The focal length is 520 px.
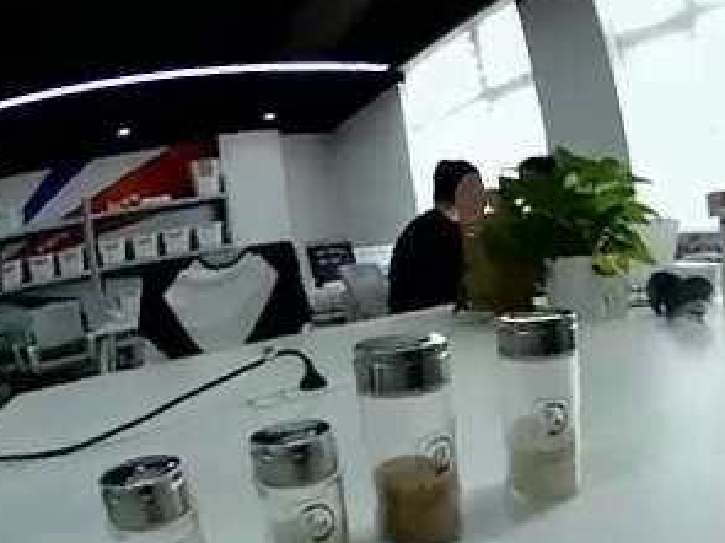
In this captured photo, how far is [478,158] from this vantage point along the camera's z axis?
12.669ft

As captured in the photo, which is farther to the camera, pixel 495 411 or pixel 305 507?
pixel 495 411

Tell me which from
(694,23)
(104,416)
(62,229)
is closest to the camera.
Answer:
(104,416)

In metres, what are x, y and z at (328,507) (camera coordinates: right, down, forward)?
(-0.017, 0.118, 0.240)

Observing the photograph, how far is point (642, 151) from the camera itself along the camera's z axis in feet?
8.298

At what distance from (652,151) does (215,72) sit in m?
3.074

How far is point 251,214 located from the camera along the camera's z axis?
534.0 centimetres

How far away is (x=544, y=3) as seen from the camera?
2866mm

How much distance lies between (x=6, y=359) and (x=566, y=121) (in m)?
4.790

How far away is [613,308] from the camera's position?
3.272ft

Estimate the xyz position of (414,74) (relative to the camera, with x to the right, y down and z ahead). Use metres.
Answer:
(0.471, -1.791, 4.440)

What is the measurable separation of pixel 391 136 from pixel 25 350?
386.8 centimetres

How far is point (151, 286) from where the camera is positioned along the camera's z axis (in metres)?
1.378

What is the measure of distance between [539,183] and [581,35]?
2.215m

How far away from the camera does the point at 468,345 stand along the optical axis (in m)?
0.890

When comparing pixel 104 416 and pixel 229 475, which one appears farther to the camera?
pixel 104 416

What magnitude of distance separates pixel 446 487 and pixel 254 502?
0.170 m

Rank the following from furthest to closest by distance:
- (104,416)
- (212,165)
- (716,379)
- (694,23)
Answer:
(212,165)
(694,23)
(104,416)
(716,379)

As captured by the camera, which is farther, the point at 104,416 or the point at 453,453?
the point at 104,416

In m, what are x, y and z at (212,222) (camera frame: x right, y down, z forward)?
(-1.541, -0.545, 5.237)

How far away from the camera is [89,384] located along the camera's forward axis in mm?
1016

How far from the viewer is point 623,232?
3.331 feet

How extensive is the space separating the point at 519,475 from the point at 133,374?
0.985 metres
